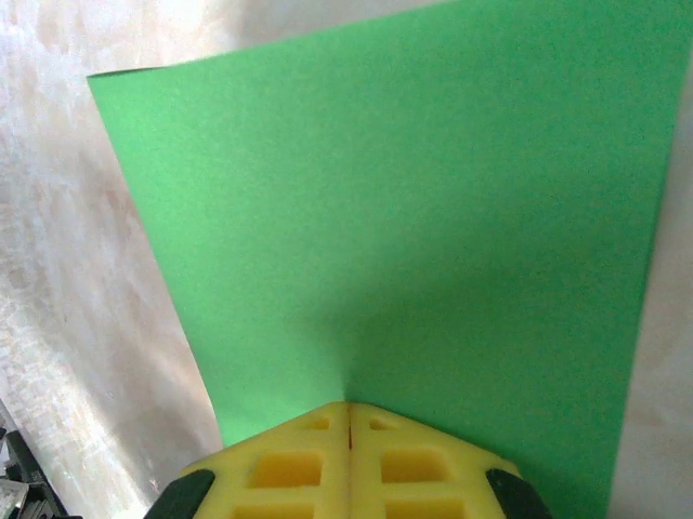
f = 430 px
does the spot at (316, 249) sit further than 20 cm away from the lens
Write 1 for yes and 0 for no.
0
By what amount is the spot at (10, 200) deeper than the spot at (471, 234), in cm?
Around 19.8 cm
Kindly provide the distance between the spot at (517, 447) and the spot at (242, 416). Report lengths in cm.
Around 8.0 cm
